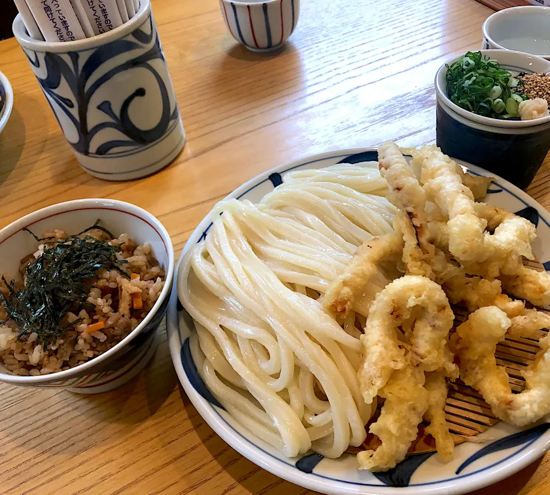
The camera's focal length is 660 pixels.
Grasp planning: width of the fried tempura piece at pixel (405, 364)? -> 5.1 centimeters
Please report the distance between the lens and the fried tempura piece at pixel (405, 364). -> 36.0 centimeters
